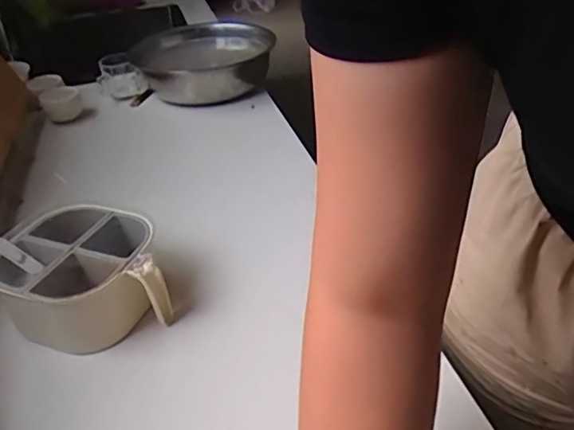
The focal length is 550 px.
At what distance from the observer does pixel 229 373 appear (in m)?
0.590

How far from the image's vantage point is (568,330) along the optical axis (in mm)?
418

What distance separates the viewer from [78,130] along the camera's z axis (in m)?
0.956

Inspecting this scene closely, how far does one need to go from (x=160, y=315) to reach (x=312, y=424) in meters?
0.282

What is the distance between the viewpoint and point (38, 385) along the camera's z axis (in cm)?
51.8

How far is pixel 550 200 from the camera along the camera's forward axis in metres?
0.413

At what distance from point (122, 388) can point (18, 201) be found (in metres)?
0.389

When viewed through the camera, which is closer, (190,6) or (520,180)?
(520,180)

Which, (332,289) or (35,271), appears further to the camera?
(35,271)

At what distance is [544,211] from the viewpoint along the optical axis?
0.414m

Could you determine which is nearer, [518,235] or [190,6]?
[518,235]

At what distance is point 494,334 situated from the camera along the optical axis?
0.495 metres

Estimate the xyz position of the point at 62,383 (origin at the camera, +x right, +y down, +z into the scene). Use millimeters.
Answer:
(-212, 159, 521)

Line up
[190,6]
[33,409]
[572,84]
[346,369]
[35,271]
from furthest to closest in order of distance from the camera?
[190,6], [35,271], [33,409], [572,84], [346,369]

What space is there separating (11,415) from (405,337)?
0.384 meters

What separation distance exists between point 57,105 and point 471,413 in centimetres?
82.1

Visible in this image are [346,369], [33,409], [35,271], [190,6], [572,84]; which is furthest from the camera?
[190,6]

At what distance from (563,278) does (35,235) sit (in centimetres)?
50.1

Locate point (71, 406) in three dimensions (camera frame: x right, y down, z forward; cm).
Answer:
(-20.0, 17.7, 51.0)

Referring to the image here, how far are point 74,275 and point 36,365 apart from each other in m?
0.093

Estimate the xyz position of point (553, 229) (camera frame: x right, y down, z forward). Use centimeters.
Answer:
(19.8, 1.1, 41.0)

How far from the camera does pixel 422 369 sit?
12.63 inches

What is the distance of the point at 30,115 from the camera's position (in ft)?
3.286
